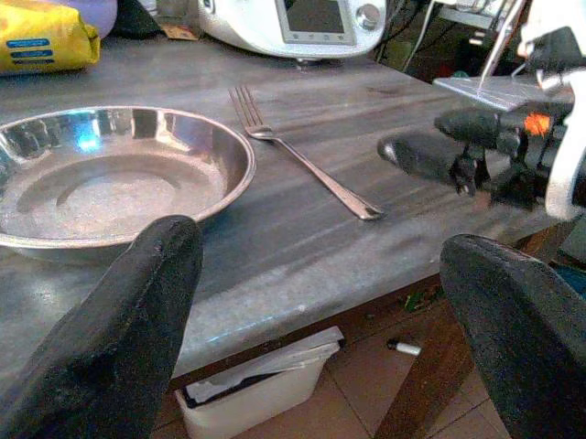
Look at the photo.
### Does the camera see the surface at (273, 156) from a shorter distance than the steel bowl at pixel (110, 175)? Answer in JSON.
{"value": false}

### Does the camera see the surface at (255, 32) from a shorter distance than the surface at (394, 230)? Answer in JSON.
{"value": false}

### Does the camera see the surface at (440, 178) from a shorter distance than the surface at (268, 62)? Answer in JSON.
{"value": true}

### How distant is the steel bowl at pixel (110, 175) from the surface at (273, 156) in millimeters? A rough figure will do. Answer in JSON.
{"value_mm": 120}

